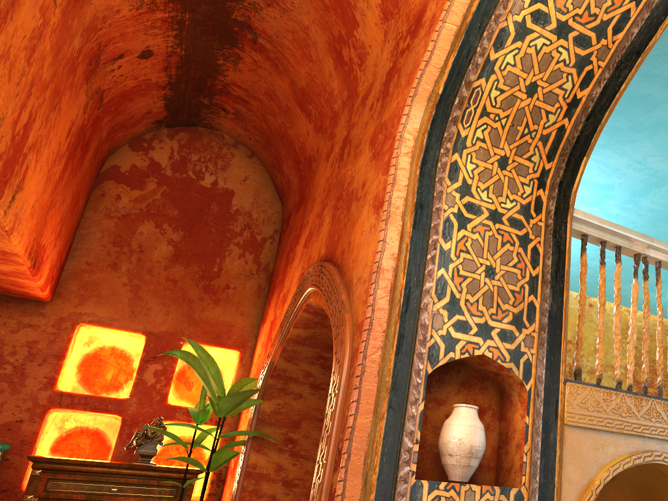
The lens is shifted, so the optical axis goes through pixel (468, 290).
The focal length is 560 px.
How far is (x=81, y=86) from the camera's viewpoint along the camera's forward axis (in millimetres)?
4579

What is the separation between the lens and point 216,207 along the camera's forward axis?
22.2ft

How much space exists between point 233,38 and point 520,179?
12.4ft

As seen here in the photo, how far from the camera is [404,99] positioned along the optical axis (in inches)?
136

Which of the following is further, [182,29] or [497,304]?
[182,29]

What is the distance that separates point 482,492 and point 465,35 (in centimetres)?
240

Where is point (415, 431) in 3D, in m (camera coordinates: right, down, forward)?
(-0.24, 0.69, 2.70)

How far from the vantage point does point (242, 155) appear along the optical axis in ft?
23.2

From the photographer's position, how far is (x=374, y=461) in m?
2.57

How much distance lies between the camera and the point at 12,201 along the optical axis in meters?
3.75

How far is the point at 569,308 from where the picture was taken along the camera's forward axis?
9193 millimetres

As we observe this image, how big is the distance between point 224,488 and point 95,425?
175cm

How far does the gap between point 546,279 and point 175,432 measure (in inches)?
215

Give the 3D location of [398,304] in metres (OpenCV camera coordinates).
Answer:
(-0.35, 0.07, 2.81)

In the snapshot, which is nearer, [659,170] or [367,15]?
[367,15]

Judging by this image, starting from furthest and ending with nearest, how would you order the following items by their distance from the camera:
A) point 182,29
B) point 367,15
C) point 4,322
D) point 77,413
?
point 77,413
point 4,322
point 182,29
point 367,15

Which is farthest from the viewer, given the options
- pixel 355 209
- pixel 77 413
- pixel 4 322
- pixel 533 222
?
pixel 77 413

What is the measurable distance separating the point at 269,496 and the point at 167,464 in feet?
7.20

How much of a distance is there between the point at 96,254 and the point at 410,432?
5.15m

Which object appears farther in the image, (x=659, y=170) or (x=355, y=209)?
(x=659, y=170)

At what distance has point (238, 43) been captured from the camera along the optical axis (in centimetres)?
549

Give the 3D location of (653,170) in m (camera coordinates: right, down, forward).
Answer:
(1.83, -1.20, 5.55)

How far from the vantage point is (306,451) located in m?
5.43
